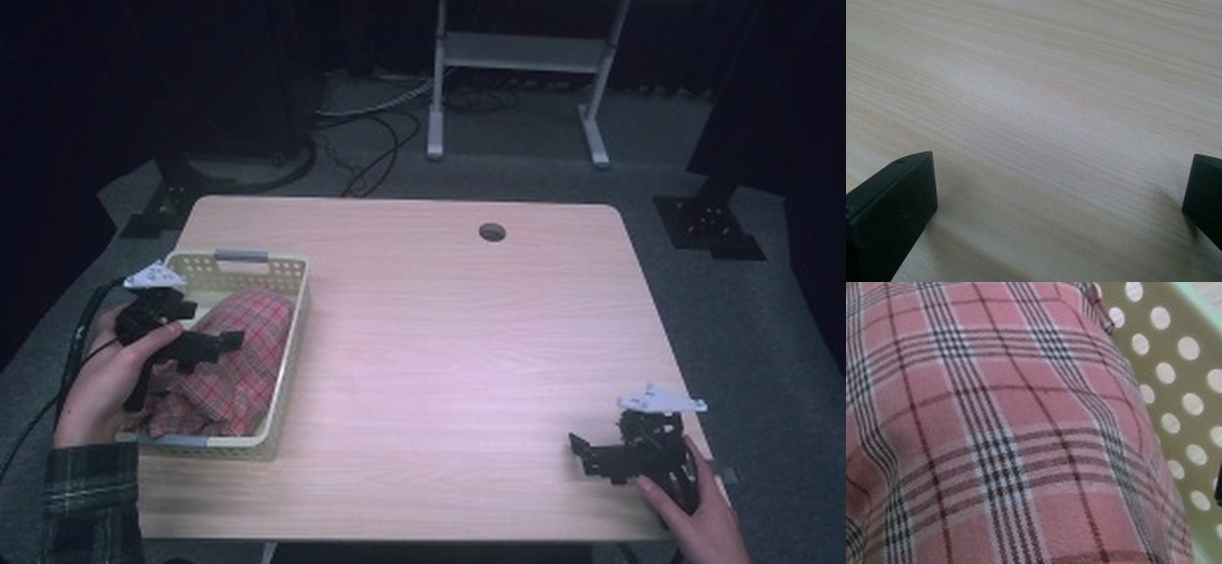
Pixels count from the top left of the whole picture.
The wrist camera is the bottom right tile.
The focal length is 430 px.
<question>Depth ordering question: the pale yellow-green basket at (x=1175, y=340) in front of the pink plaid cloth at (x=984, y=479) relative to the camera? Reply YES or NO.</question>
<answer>NO</answer>
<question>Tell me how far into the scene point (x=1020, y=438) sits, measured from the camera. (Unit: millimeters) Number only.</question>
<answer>106</answer>
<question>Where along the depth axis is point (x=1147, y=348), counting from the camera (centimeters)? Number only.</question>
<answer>17.3</answer>
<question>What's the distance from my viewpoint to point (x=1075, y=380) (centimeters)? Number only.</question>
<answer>12.9</answer>
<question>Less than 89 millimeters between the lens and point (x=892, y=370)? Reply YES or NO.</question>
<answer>NO</answer>
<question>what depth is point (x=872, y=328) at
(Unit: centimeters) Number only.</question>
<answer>13.9</answer>
